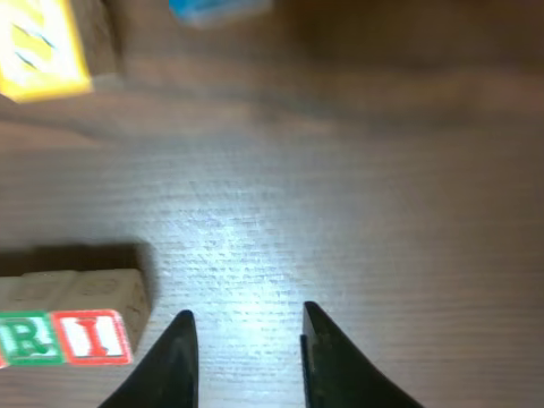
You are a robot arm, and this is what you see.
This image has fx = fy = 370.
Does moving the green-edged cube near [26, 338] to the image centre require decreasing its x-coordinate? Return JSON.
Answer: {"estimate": "no"}
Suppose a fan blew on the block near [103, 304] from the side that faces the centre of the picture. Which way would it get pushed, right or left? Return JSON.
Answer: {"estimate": "left"}
